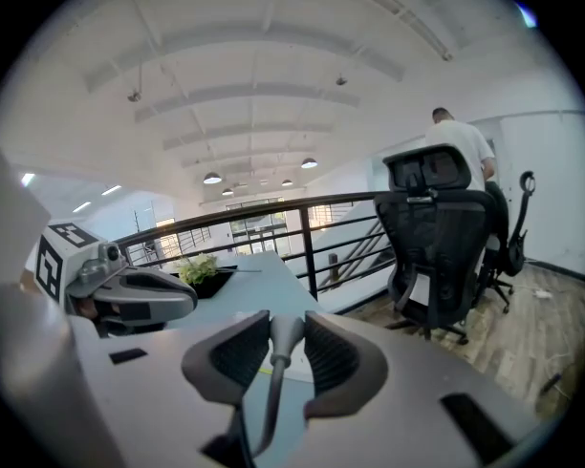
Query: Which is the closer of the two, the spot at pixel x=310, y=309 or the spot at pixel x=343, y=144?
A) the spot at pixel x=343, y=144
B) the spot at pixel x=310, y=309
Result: B) the spot at pixel x=310, y=309
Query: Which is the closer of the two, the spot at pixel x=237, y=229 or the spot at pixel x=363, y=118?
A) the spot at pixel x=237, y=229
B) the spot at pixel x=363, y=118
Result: B) the spot at pixel x=363, y=118
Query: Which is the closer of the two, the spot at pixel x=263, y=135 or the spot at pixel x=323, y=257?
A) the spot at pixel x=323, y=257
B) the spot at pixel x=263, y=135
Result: A) the spot at pixel x=323, y=257
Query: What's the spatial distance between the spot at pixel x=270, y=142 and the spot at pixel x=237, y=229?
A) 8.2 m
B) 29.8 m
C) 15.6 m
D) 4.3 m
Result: D) 4.3 m
